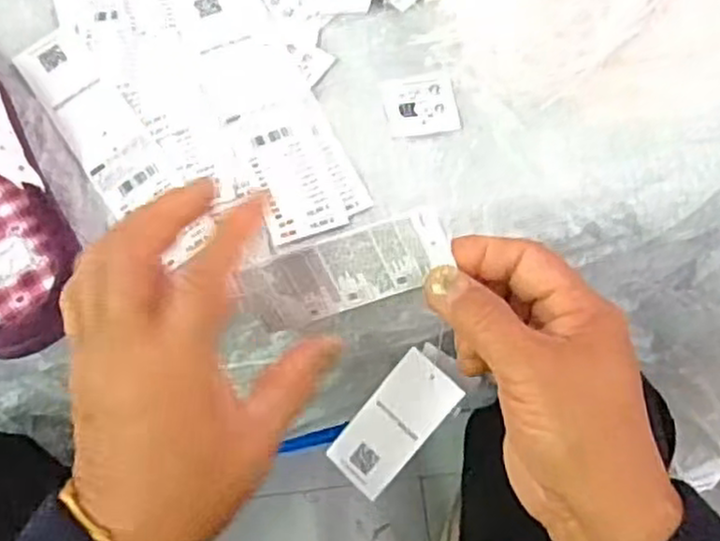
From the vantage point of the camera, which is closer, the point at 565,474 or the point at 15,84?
the point at 565,474

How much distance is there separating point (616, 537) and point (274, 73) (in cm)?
32.5

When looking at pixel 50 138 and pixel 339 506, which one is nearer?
pixel 50 138

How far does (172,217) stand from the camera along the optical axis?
0.951 ft

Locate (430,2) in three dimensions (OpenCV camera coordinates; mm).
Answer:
(44, -168, 455)

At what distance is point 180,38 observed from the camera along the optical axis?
463 millimetres

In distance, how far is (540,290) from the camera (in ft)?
1.013

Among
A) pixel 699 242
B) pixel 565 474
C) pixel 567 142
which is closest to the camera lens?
pixel 565 474

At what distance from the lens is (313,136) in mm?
436

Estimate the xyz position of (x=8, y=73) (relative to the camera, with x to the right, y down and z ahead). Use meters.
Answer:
(-0.224, -0.125, 0.462)

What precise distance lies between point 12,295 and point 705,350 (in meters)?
0.497

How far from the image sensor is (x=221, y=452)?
0.935 ft

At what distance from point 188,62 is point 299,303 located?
0.670 feet

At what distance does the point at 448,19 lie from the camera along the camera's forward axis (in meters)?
0.450

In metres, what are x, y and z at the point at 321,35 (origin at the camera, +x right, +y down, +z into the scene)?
(-0.025, -0.152, 0.468)

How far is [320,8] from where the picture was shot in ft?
1.556

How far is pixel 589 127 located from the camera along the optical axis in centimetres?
42.3

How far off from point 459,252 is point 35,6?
35.1 cm

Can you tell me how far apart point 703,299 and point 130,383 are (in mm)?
434

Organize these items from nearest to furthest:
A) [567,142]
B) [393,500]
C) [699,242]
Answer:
[567,142]
[699,242]
[393,500]

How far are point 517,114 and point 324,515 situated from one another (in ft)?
1.935

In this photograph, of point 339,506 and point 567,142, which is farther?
point 339,506

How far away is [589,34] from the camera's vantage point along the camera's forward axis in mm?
428
